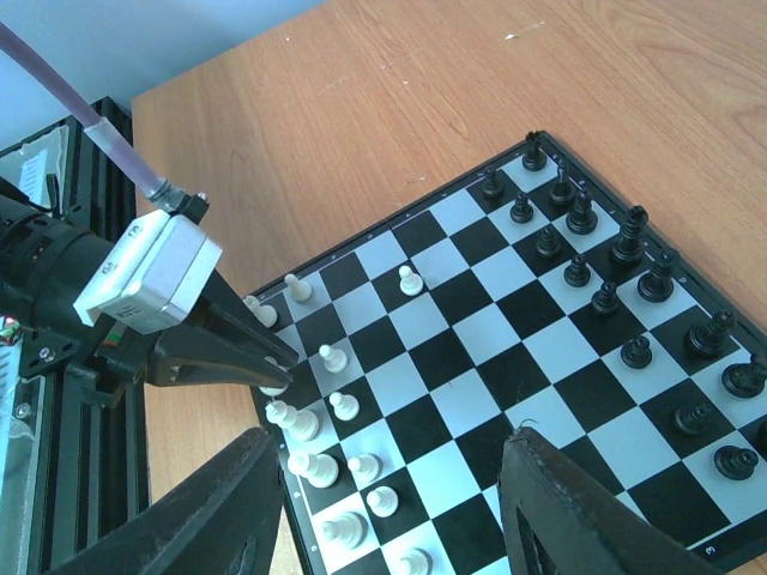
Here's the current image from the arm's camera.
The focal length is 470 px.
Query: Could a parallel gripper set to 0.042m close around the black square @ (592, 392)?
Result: yep
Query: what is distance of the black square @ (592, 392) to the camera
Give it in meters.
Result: approximately 0.261m
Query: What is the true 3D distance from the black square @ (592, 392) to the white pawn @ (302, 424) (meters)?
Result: approximately 0.170m
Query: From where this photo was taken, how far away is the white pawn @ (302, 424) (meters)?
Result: approximately 0.287m
